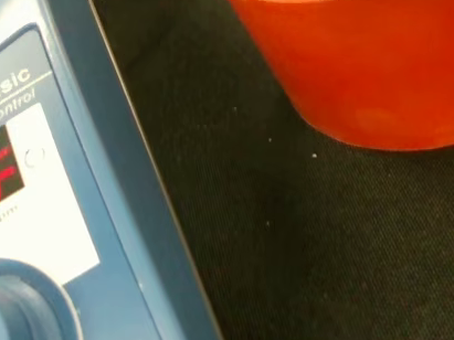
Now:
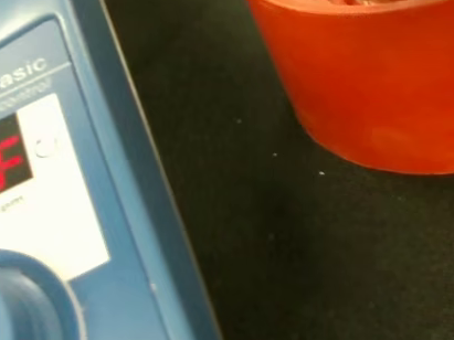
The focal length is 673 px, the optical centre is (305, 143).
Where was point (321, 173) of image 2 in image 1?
[314, 156]
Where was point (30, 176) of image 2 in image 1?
[22, 185]
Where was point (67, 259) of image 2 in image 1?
[61, 264]
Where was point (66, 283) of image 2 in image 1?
[62, 287]
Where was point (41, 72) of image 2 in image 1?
[25, 82]
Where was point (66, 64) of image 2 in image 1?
[48, 73]
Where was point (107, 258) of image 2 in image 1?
[97, 261]
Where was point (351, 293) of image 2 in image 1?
[345, 273]
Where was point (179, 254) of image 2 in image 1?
[168, 251]
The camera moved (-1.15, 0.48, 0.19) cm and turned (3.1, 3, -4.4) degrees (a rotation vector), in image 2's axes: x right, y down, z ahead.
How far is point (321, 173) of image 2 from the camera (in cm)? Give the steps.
Match in image 1: (314, 156)
Lens distortion: small
Corrected for the turn = (314, 156) rotated by (-3.1, -3, 4.4) degrees = (276, 192)
Disparity in x = 276 − 321 = -45 px
Pixels from centre = 276 − 305 = -29 px
Depth = (focal length × move right − pixels from centre × move ahead) ÷ disparity = (673 × (-1.15) − (-29) × 0.19) ÷ (-45) = (-773.95 − (-5.51)) ÷ (-45) = -768.44 ÷ (-45) = 17.1 cm
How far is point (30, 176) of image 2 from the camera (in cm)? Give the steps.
Match in image 1: (22, 185)
Lens distortion: small
Corrected for the turn = (22, 185) rotated by (-3.1, -3, 4.4) degrees = (-26, 199)
Disparity in x = -26 − 30 = -56 px
Pixels from centre = -26 − 305 = -331 px
Depth = (focal length × move right − pixels from centre × move ahead) ÷ disparity = (673 × (-1.15) − (-331) × 0.19) ÷ (-56) = (-773.95 − (-62.89)) ÷ (-56) = -711.06 ÷ (-56) = 12.7 cm
